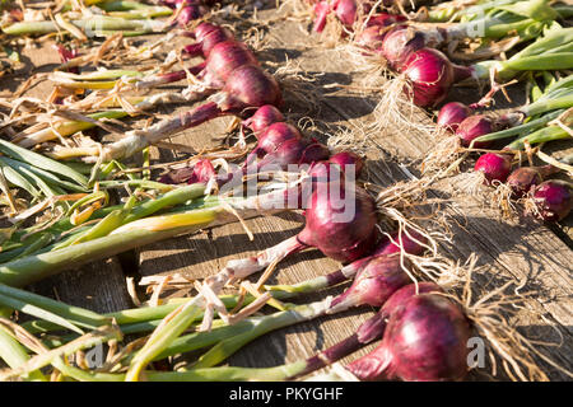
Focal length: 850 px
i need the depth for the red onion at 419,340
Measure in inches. 21.8 in
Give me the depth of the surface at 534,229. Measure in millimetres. 709 mm
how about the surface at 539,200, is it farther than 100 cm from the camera Nope
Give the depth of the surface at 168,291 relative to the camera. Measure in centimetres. 65.0 cm
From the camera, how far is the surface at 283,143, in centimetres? 73.5 cm
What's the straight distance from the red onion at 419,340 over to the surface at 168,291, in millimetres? 202 mm
